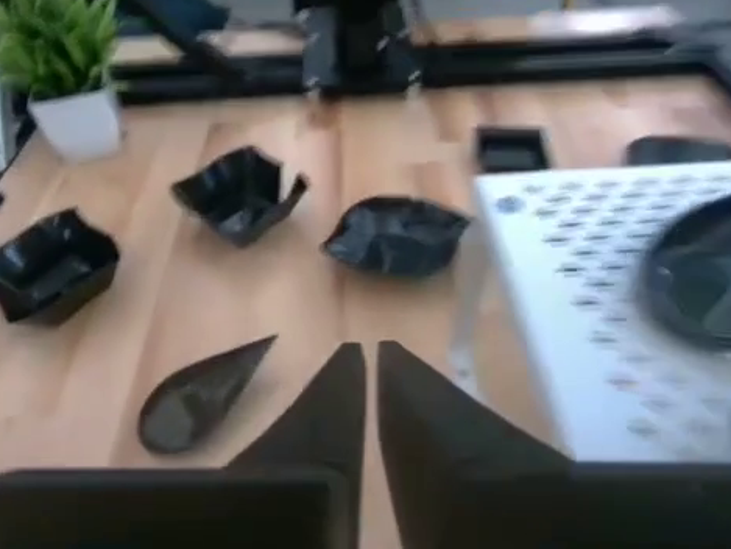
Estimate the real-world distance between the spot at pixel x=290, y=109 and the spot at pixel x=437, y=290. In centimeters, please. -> 28.3
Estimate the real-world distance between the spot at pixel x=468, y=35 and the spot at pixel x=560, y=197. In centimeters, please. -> 49.0
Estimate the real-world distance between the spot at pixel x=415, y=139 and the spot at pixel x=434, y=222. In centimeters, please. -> 14.9
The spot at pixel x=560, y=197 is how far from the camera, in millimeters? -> 225
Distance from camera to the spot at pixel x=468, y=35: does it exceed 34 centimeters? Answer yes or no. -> yes
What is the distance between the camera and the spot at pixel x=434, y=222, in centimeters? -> 37.5
